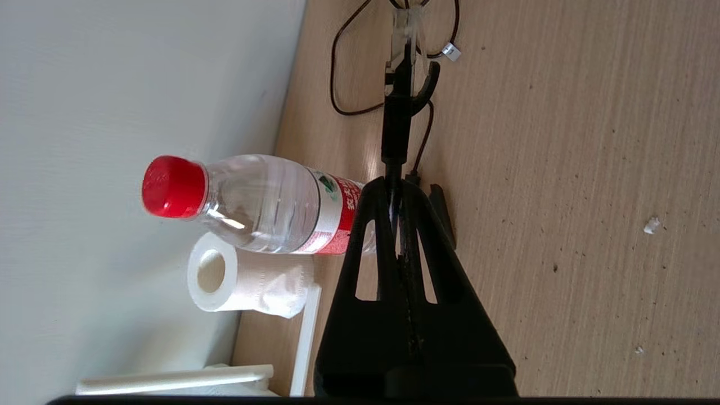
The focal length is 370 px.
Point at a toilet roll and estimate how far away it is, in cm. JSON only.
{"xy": [241, 280], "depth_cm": 33.1}
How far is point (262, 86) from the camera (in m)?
0.456
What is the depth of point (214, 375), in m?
0.371
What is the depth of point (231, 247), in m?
0.338
